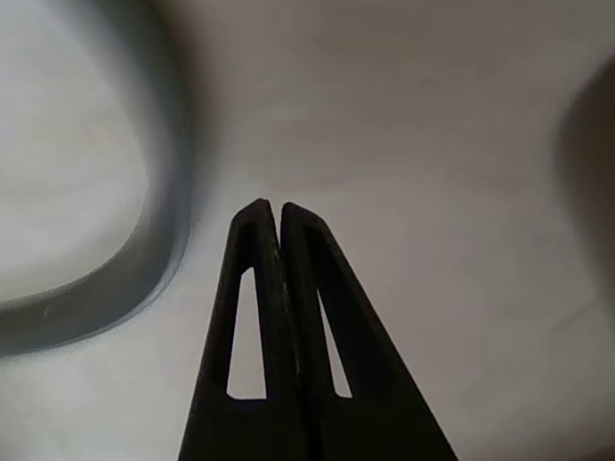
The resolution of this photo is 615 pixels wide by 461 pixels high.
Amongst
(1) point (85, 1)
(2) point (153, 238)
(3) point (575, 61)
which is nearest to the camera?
(1) point (85, 1)

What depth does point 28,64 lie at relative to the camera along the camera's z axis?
0.465 feet

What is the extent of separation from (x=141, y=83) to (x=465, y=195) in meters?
0.12

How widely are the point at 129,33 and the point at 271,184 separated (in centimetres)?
7.4

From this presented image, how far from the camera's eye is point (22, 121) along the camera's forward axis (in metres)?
0.16

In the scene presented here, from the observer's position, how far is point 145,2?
0.445ft

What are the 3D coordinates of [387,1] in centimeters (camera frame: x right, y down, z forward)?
(1.8, -5.5, 14.3)

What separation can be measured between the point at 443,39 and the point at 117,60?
85 mm

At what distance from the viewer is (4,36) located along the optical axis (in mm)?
133

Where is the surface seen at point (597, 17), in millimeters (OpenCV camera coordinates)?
(71, -53, 153)

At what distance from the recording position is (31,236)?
202mm

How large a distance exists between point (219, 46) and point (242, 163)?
0.05 m

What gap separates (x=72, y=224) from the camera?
0.663 ft

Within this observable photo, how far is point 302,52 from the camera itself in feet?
0.50

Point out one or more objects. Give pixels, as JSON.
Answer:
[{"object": "ring", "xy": [170, 214]}]

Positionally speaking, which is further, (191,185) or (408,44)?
(191,185)

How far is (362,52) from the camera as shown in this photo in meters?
0.16

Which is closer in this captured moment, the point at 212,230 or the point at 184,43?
the point at 184,43
